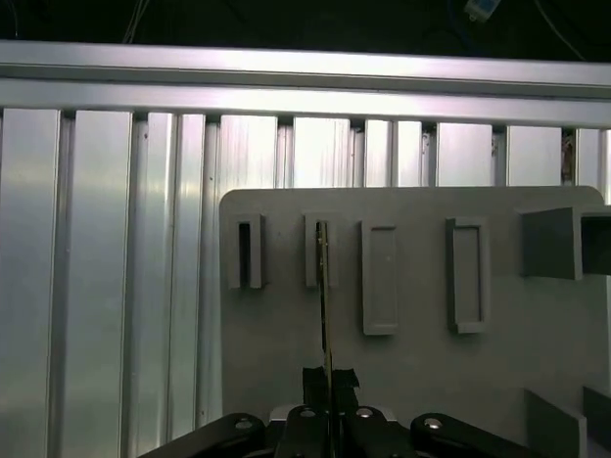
Looking through the camera, the slot holder located at (311, 252) is about 19.3 cm away.
In the real scene, pixel (11, 247) and the slot holder located at (311, 252) are separated by 16.6 cm, point to point.
Pixel (62, 163) lies at roughly 21.4 cm from the camera.
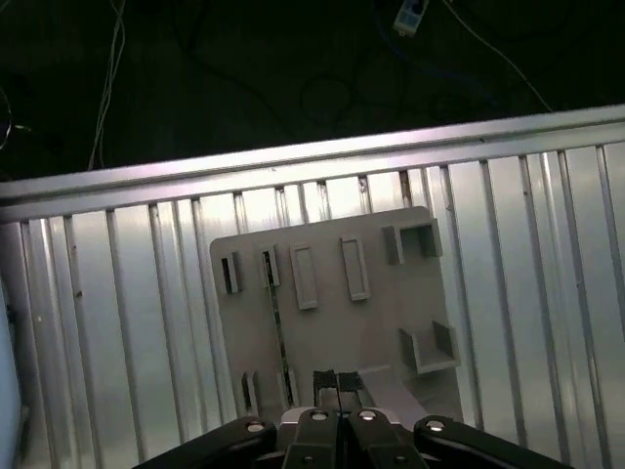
Looking through the camera, pixel (448, 232) is about 37.5 cm away.
In the real scene, the tray located at (370, 332) and pixel (172, 103) are separated by 109.6 cm, point to point.
Pixel (271, 439) lies at roughly 10.6 cm from the camera.
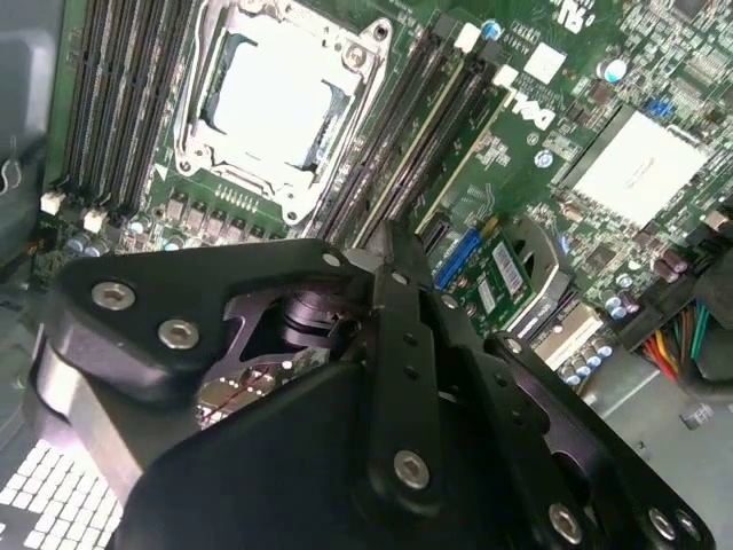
Looking through the camera, the CPU socket located at (281, 103) is about 19.4 cm away.
In the real scene, pixel (643, 48) and the CPU socket located at (281, 103) are separated by 15.3 cm, point to point.
Pixel (498, 215) lies at roughly 22.9 cm from the camera.
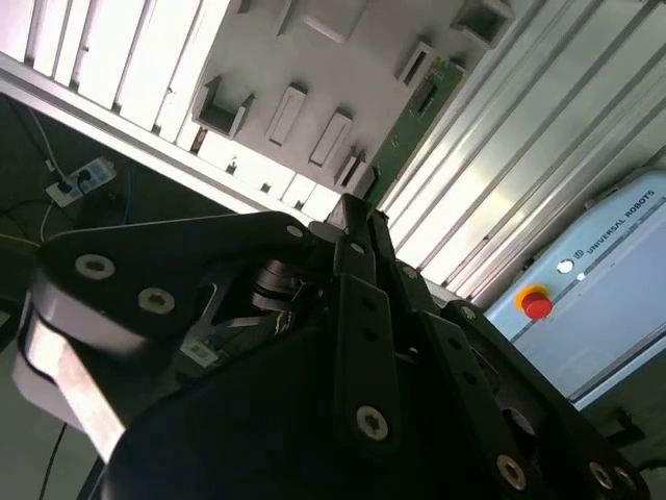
Looking through the camera, the grey plastic tray located at (311, 63) is about 35.9 cm away.
In the real scene, the red button located at (536, 303) and pixel (323, 432) are separated by 43.0 cm, point to point.
The red button located at (536, 303) lies at roughly 43.3 cm from the camera.
